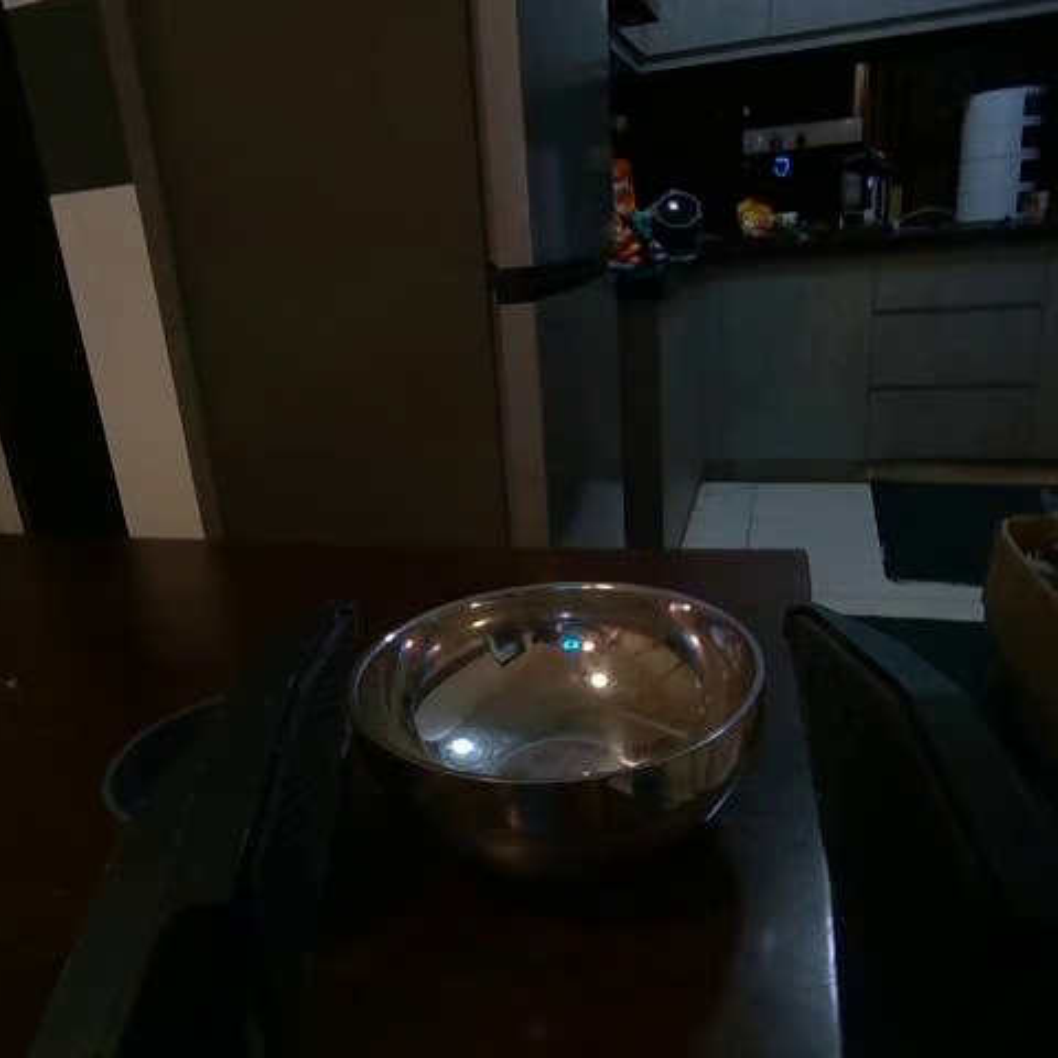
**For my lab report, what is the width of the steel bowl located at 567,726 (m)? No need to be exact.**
0.15

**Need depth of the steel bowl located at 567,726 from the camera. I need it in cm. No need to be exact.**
39

